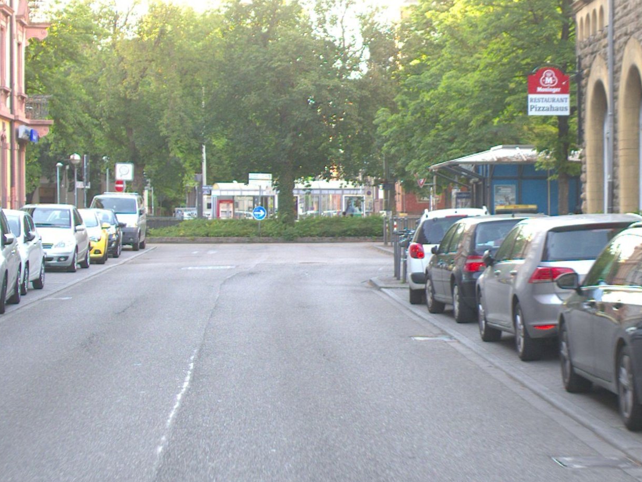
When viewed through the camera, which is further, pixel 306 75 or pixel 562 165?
pixel 306 75

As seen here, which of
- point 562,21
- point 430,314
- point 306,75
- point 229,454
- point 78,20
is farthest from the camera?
point 306,75

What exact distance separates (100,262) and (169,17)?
35.0 meters

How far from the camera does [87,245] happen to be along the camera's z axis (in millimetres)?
42017

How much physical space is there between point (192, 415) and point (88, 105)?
5848cm

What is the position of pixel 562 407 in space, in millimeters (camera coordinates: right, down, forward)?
(1977, 1354, 14665)

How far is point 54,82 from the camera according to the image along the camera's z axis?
70.6m

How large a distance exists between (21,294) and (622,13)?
40.3ft

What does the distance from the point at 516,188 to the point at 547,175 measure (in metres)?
0.99

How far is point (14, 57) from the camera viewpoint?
6082 centimetres

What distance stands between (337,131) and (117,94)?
10.2 m

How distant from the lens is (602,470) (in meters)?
11.3

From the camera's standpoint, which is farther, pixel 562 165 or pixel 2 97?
pixel 2 97

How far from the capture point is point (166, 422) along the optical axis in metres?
13.4

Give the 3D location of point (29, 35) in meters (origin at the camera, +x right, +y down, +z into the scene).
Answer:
(-10.43, -7.28, 64.22)

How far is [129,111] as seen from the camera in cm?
7836

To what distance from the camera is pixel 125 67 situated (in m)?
78.5

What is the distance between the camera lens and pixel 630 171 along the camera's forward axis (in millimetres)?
31552

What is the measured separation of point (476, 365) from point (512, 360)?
0.53m

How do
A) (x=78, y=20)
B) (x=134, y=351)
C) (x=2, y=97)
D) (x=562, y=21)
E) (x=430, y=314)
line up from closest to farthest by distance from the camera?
(x=134, y=351) < (x=430, y=314) < (x=562, y=21) < (x=2, y=97) < (x=78, y=20)

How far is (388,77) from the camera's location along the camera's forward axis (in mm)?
78902

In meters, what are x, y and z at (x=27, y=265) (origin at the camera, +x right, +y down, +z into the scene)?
(-4.39, 0.36, 26.84)

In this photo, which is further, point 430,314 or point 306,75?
point 306,75
